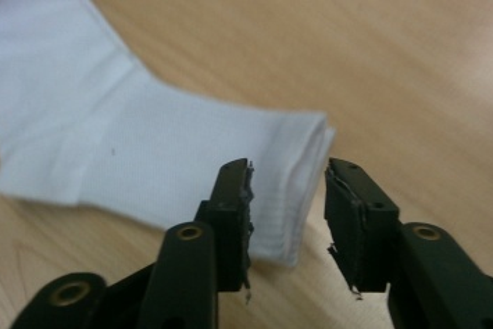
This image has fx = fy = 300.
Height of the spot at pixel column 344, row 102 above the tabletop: 0.0 centimetres
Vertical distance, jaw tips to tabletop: 3.4 centimetres
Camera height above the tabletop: 14.1 centimetres
